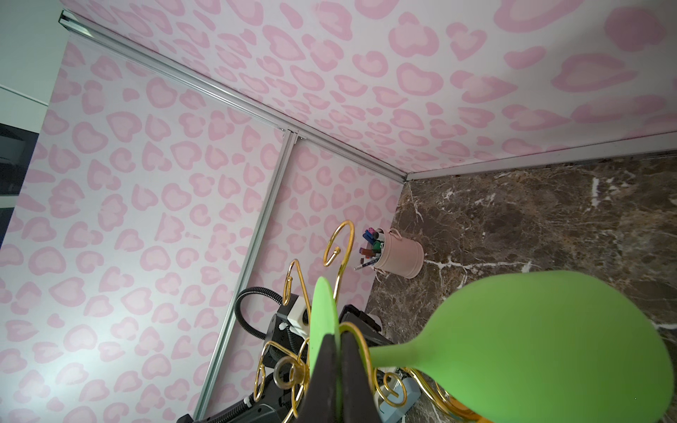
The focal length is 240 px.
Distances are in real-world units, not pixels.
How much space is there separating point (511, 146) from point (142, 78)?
0.864 metres

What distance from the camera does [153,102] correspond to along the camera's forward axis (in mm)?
622

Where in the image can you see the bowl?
(550, 347)

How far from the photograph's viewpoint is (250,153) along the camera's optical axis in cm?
69.9

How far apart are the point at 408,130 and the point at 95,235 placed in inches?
32.30

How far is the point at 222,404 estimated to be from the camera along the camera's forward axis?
731 mm

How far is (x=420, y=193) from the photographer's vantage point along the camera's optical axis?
67.8cm

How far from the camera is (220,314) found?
27.96 inches

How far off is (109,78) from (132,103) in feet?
0.225

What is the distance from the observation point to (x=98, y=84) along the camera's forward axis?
1.926 ft

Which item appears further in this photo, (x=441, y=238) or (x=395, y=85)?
(x=441, y=238)

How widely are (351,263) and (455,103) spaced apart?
22.04 inches

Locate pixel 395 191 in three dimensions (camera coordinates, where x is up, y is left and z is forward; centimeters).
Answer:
(6.7, -20.9, 83.7)

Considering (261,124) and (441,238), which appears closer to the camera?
(441,238)

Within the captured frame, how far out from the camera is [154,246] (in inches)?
25.59

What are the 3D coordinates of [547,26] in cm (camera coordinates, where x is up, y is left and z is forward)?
(16.8, -20.4, 22.8)

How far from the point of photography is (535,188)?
390mm

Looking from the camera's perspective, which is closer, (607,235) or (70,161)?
(607,235)
